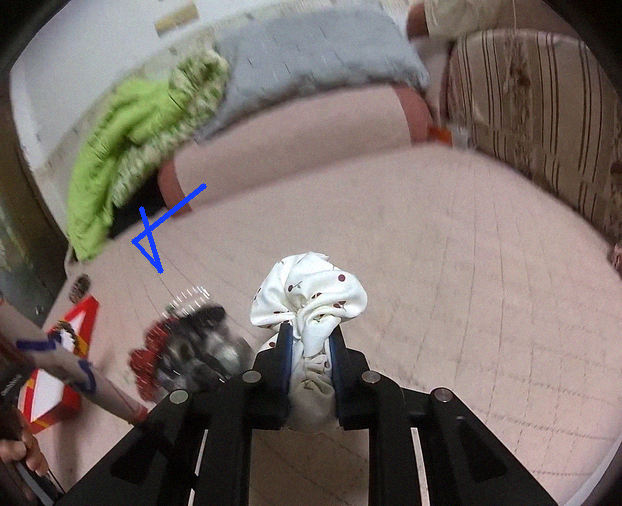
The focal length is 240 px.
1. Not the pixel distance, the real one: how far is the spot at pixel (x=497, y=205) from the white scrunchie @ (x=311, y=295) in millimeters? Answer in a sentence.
My estimate is 339 mm.
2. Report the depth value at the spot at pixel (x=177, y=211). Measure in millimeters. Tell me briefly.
Around 598 mm.
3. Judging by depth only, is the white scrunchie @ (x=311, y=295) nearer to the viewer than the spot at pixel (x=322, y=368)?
No
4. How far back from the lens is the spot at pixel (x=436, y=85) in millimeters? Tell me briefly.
440 mm from the camera.
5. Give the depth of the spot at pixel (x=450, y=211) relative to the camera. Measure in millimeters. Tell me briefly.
Maybe 284 mm.
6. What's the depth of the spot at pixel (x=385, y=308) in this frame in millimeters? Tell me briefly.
Approximately 211 mm.
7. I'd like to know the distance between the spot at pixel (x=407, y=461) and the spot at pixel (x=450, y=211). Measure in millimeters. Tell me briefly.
Just about 327 mm.
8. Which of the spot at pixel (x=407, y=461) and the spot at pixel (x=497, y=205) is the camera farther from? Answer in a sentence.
That's the spot at pixel (x=497, y=205).
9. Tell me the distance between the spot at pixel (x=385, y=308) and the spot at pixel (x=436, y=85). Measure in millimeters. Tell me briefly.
Around 654 mm.
